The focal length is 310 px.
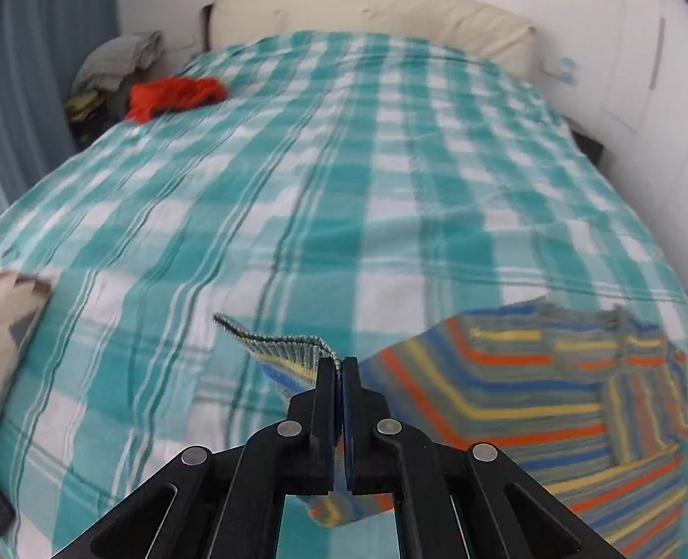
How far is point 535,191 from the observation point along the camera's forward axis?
0.506m

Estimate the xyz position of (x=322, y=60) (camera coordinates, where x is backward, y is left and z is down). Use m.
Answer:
(-1.020, 0.081, -0.893)

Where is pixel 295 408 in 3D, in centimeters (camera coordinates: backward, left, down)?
(-9.0, 1.5, 4.1)

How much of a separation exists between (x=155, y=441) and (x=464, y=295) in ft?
1.129

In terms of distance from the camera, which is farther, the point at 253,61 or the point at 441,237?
the point at 253,61

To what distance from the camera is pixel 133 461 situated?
18.6cm

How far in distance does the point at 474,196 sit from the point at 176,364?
1.560 feet

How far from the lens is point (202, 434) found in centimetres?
21.4

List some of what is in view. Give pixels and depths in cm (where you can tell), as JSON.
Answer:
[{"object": "crumpled red-orange garment", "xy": [175, 97], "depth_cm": 83.8}, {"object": "cream padded headboard", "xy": [369, 20]}]

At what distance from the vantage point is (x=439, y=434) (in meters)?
0.224

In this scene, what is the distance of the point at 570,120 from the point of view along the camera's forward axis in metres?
1.229

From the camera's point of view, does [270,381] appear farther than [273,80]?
No

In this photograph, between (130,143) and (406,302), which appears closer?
(406,302)

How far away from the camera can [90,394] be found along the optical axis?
0.219 meters

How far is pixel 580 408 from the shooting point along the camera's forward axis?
0.229m

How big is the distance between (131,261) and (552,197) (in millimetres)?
738

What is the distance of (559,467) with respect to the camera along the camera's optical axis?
19.2 centimetres

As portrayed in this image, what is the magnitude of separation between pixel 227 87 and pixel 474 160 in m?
1.005
